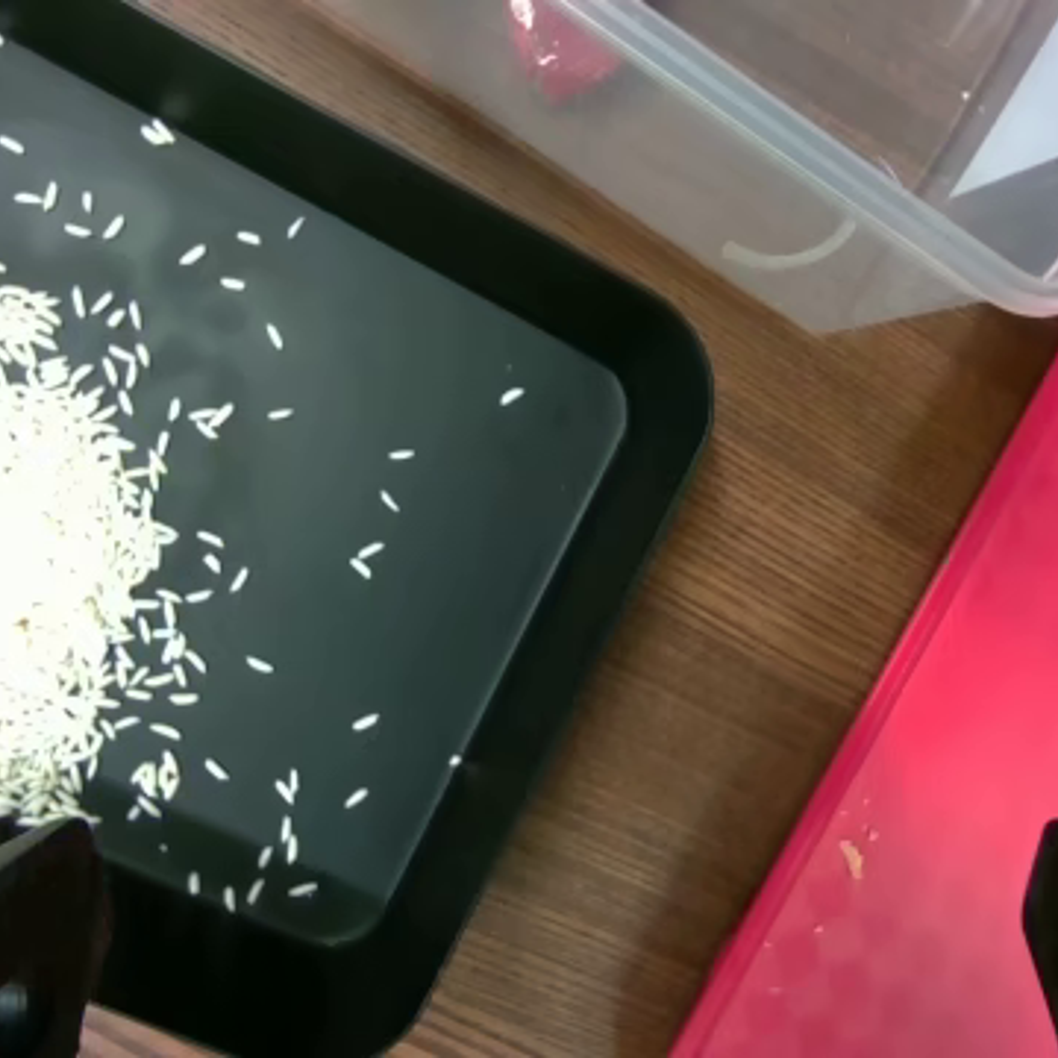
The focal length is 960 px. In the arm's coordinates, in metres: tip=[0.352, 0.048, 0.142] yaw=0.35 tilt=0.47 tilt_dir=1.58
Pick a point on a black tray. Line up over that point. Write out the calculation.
Black tray: at (451, 648)
Going straight down, the gripper lands at: (473, 655)
Error right in the image ≈ -0.005 m
Error up in the image ≈ 0.002 m
Image right, in the arm's axes = (cos(yaw), sin(yaw)) = (cos(0.35), sin(0.35)) = (0.939, 0.343)
Image up, in the arm's axes = (-sin(yaw), cos(yaw)) = (-0.343, 0.939)
Move = error right × image right + error up × image up = -0.005 × (0.939, 0.343) + 0.002 × (-0.343, 0.939) = (-0.005, 0.000) m
Goal = tip + move = (0.352, 0.048) + (-0.005, 0.000) = (0.347, 0.048) m
Length of the move = √((-0.005)² + 0.000²) = 0.005 m
Lined up already (within 0.02 m)? 0.005 < 0.02, so yes
